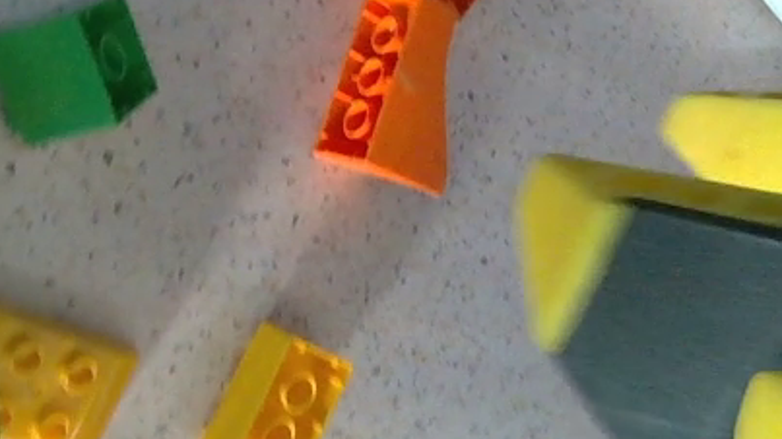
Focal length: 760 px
Query: Which direction of camera yaw, left or right, would bring the green brick at column 70, row 72 closer to the middle of the image?
Result: left
Query: Would choosing the green brick at column 70, row 72 be an error if the request was for whichever of the green brick at column 70, row 72 and the yellow lego at column 286, row 387 is further left in the image?
Result: no
